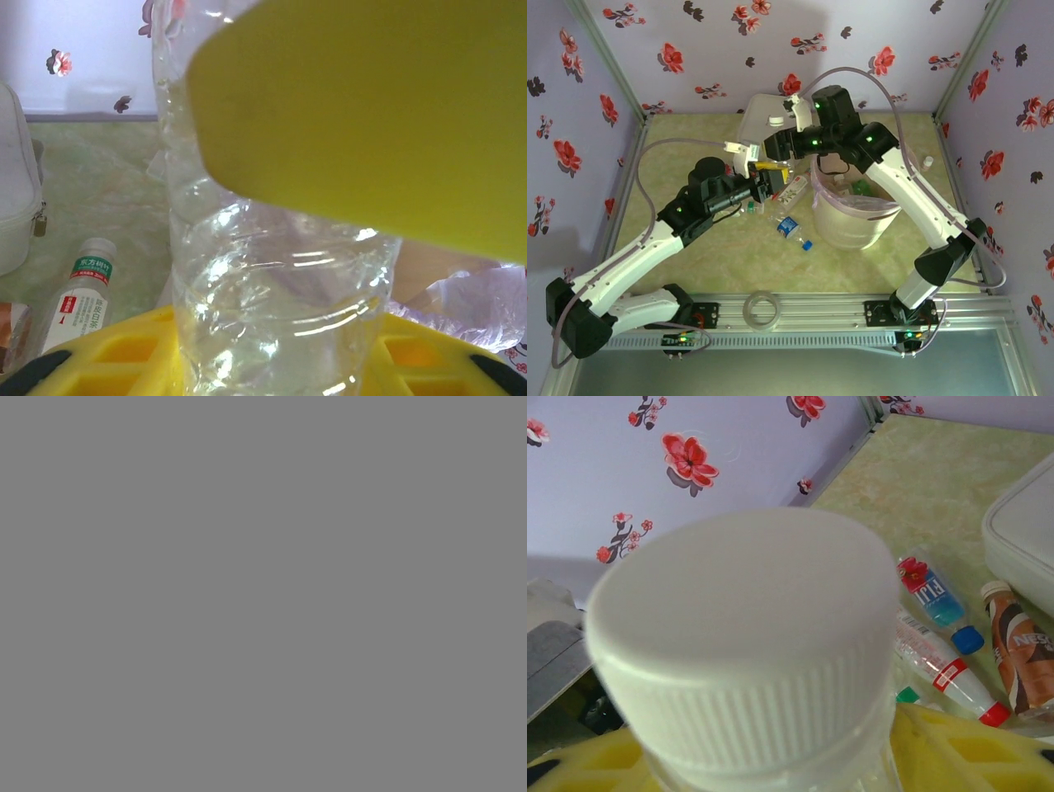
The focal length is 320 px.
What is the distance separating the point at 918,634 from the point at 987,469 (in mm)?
310

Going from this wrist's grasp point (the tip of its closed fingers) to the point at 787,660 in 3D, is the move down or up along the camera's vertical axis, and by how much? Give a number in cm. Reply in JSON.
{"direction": "up", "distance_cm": 2.6}

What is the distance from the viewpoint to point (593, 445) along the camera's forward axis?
0.500m

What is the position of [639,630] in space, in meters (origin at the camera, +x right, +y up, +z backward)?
(-0.027, -0.006, -0.056)

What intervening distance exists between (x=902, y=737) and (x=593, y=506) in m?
0.616

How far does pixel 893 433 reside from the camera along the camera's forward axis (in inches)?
25.91

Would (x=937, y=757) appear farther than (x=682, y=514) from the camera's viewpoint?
No

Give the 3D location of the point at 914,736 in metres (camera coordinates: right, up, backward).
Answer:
(0.029, -0.034, -0.076)

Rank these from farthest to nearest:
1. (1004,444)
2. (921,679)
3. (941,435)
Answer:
(941,435)
(1004,444)
(921,679)

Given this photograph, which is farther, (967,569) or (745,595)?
(967,569)

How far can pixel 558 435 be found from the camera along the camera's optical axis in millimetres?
472

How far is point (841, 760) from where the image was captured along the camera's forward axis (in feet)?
0.229

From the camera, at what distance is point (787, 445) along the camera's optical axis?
2.227 feet

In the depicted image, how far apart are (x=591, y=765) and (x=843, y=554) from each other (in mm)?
68

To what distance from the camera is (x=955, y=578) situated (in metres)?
0.456

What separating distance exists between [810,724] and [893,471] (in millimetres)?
639

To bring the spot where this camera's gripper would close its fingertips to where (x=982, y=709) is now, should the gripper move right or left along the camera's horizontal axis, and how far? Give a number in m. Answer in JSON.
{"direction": "right", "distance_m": 0.206}

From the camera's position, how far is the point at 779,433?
0.656 metres

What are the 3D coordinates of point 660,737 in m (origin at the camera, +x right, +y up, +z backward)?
(-0.024, -0.026, -0.058)

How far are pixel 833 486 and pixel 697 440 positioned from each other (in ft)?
0.933

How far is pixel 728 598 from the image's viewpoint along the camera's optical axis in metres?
0.062

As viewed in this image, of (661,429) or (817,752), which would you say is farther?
(661,429)

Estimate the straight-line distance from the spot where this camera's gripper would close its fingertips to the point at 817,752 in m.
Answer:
0.029

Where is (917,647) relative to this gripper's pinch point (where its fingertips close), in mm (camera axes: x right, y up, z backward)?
(152, -28, -300)

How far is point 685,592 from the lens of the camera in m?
0.063

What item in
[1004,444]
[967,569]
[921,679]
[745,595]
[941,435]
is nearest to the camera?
[745,595]

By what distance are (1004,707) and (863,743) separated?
14.07 inches
